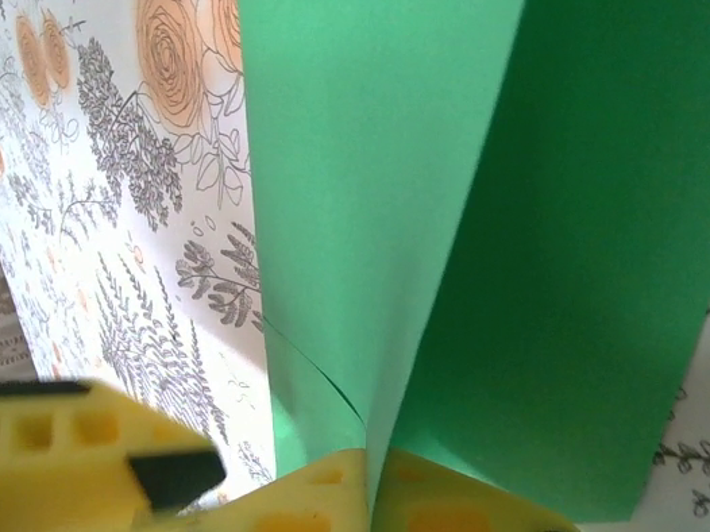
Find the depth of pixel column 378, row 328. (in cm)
10.7 centimeters
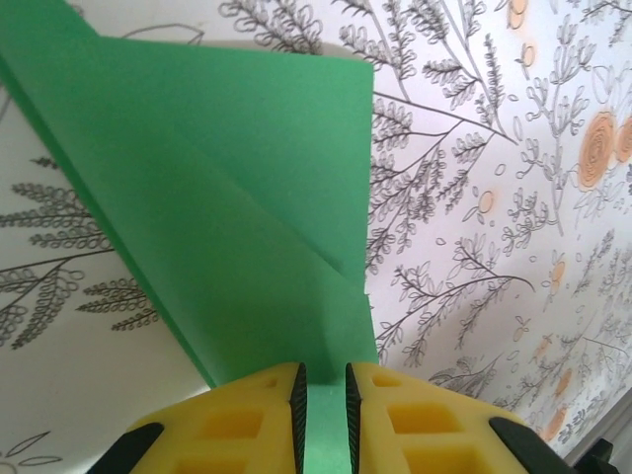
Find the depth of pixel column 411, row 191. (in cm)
12.2 centimeters
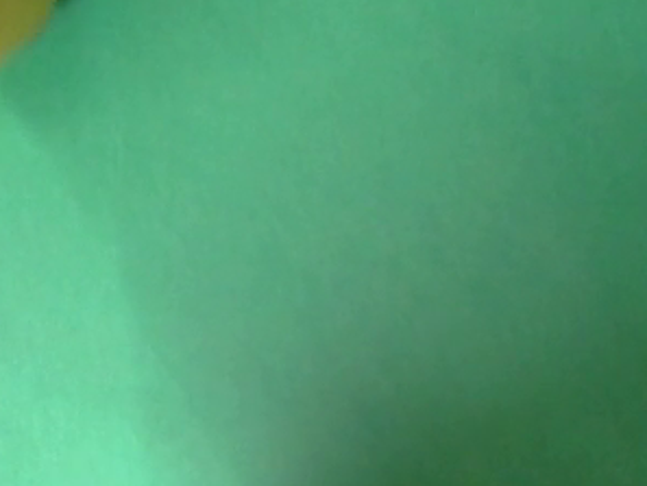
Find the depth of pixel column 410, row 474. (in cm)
7.0 centimeters
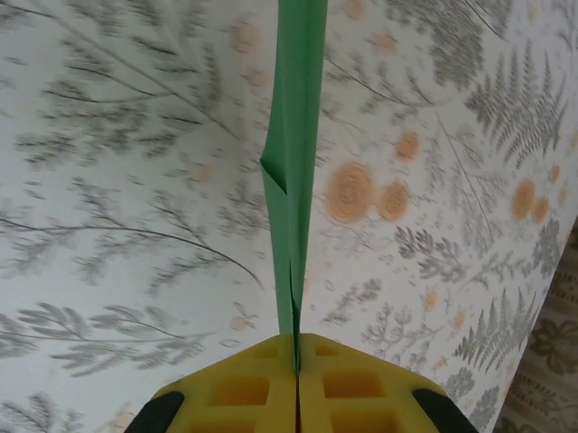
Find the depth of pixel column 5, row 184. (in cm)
13.3 centimeters
